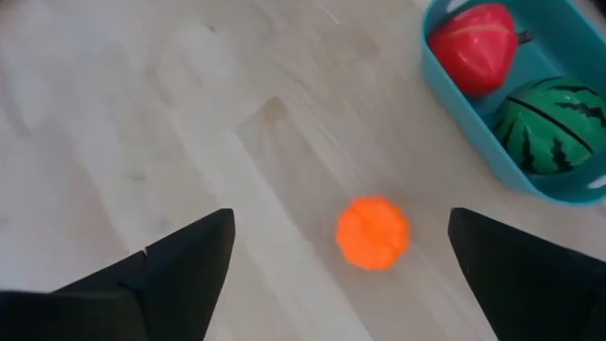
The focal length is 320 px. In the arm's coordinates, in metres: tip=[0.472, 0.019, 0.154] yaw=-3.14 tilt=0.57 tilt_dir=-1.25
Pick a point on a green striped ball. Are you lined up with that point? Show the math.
Green striped ball: at (551, 126)
Going straight down, the gripper lands at: (364, 228)
Offset right in the picture ≈ 0.114 m
Offset up in the picture ≈ 0.060 m
Picture right, in the arm's axes = (cos(yaw), sin(yaw)) = (cos(-3.14), sin(-3.14)) = (-1.000, -0.002)
Picture up, in the arm's axes = (-sin(yaw), cos(yaw)) = (0.002, -1.000)
Move = offset right × picture right + offset up × picture up = 0.114 × (-1.000, -0.002) + 0.060 × (0.002, -1.000) = (-0.114, -0.060) m
Target = tip + move = (0.472, 0.019) + (-0.114, -0.060) = (0.358, -0.041) m
Length of the move = √((-0.114)² + (-0.060)²) = 0.129 m
Lined up (within 0.02 m)? 0.129 ≥ 0.02, so no
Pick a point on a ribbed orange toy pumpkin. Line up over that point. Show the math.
Ribbed orange toy pumpkin: at (371, 236)
Going straight down, the gripper lands at: (364, 228)
Offset right in the picture ≈ 0.004 m
Offset up in the picture ≈ -0.005 m
Picture right, in the arm's axes = (cos(yaw), sin(yaw)) = (cos(-3.14), sin(-3.14)) = (-1.000, -0.002)
Picture up, in the arm's axes = (-sin(yaw), cos(yaw)) = (0.002, -1.000)
Move = offset right × picture right + offset up × picture up = 0.004 × (-1.000, -0.002) + (-0.005) × (0.002, -1.000) = (-0.004, 0.005) m
Target = tip + move = (0.472, 0.019) + (-0.004, 0.005) = (0.468, 0.024) m
Length of the move = √((-0.004)² + 0.005²) = 0.006 m
Lined up before moving (within 0.02 m)? 0.006 < 0.02, so yes
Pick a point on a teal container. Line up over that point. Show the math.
Teal container: at (569, 50)
Going straight down, the gripper lands at: (364, 228)
Offset right in the picture ≈ 0.147 m
Offset up in the picture ≈ 0.124 m
Picture right, in the arm's axes = (cos(yaw), sin(yaw)) = (cos(-3.14), sin(-3.14)) = (-1.000, -0.002)
Picture up, in the arm's axes = (-sin(yaw), cos(yaw)) = (0.002, -1.000)
Move = offset right × picture right + offset up × picture up = 0.147 × (-1.000, -0.002) + 0.124 × (0.002, -1.000) = (-0.147, -0.124) m
Target = tip + move = (0.472, 0.019) + (-0.147, -0.124) = (0.325, -0.105) m
Length of the move = √((-0.147)² + (-0.124)²) = 0.192 m
Lined up before moving (within 0.02 m)? 0.192 ≥ 0.02, so no
